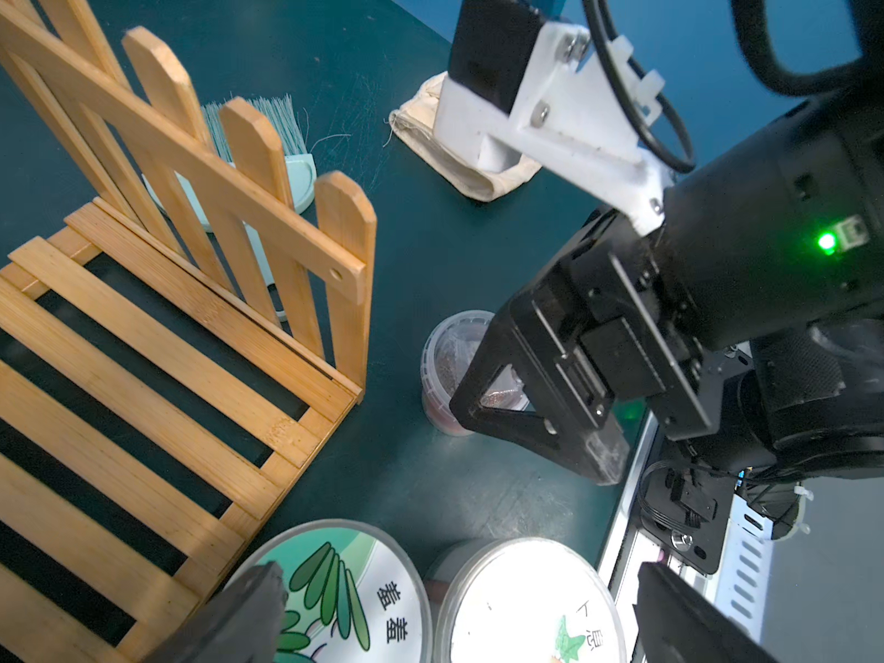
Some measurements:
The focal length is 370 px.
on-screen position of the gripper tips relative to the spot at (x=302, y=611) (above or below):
above
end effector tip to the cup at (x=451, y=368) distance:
4.8 in
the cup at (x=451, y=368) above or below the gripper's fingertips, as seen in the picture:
above
